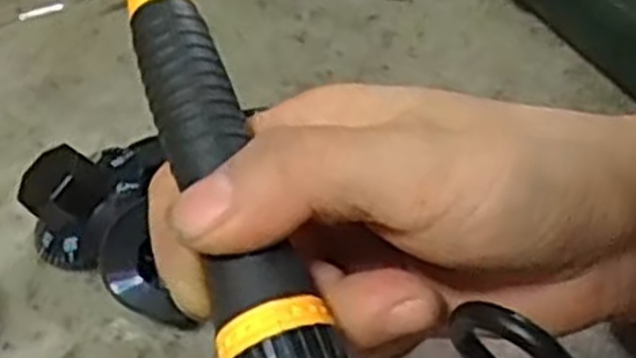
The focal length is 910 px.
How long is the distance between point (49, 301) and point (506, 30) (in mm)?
261

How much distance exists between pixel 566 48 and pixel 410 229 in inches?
11.34

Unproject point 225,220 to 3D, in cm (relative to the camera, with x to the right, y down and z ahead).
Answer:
(-1.8, 0.8, 18.6)

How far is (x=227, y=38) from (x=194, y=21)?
0.780 feet

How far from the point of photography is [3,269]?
13.76 inches

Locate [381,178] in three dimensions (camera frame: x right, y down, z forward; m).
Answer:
(0.013, 0.000, 0.189)

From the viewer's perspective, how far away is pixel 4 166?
1.278 feet

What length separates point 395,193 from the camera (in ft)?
0.62

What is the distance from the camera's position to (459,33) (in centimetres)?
46.1

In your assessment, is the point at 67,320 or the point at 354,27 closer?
the point at 67,320

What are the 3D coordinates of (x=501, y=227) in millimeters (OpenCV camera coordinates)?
(40, 10, 194)

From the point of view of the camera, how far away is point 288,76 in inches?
17.07

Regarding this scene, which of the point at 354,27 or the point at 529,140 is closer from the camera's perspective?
the point at 529,140

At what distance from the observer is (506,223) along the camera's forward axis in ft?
0.64

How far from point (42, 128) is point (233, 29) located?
0.11 metres

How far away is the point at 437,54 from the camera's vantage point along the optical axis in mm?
446

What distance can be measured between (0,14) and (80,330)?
209mm

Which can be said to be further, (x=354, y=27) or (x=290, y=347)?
(x=354, y=27)

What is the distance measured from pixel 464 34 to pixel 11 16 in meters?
0.23

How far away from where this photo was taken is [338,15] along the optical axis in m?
0.47

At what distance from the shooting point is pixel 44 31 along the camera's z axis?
1.483 ft

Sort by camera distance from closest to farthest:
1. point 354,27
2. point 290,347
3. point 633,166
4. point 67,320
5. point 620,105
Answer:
point 290,347
point 633,166
point 67,320
point 620,105
point 354,27

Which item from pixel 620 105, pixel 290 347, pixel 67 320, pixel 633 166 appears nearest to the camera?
pixel 290 347
